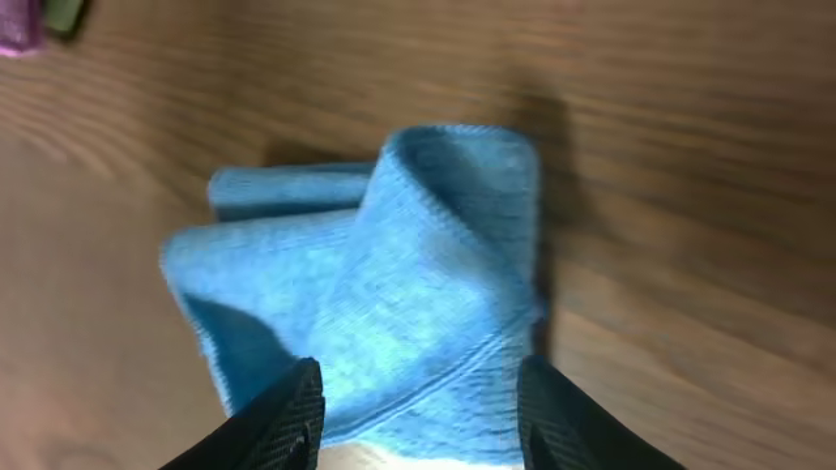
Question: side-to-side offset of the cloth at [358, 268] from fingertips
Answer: Left by 0.7 in.

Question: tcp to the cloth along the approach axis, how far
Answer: About 1.9 in.

